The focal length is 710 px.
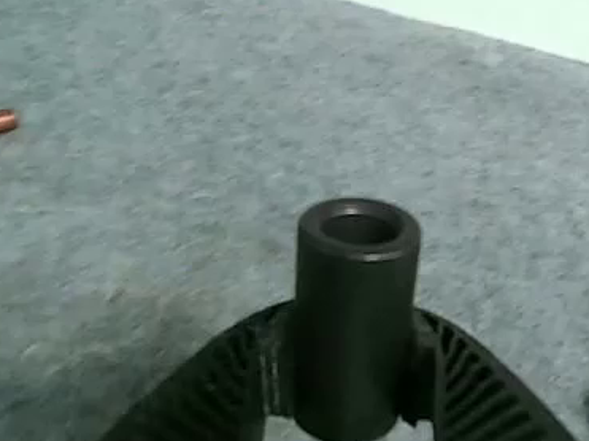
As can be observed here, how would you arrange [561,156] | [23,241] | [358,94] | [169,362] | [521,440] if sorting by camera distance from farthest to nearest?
[358,94] > [561,156] > [23,241] > [169,362] > [521,440]

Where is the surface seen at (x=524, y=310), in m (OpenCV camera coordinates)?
(0.086, 0.034, 0.261)

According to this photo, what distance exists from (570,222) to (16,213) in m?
0.22

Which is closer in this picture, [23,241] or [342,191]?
[23,241]

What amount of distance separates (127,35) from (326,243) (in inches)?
12.56

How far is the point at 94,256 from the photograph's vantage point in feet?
0.88

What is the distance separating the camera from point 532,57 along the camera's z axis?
40.3cm

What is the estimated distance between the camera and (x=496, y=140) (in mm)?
344

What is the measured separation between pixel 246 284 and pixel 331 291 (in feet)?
0.54

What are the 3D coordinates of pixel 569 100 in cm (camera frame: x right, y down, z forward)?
(14.9, -6.5, 37.4)

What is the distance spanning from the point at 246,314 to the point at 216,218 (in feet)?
0.17

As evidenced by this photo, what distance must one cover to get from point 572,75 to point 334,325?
344mm

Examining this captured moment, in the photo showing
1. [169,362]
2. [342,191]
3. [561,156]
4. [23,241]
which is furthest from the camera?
[561,156]

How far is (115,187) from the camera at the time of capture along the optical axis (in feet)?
0.97

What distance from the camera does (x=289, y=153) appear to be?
0.32 metres

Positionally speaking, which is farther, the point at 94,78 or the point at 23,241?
the point at 94,78

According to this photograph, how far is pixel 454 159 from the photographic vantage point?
1.081 ft

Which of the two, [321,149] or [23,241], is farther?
[321,149]

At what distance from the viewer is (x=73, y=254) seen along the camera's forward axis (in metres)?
0.27

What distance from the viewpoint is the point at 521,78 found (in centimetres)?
38.5

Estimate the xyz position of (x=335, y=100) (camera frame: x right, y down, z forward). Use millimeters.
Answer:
(20, -60, 357)

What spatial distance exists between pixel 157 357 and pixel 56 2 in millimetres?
250

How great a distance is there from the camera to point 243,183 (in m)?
0.30
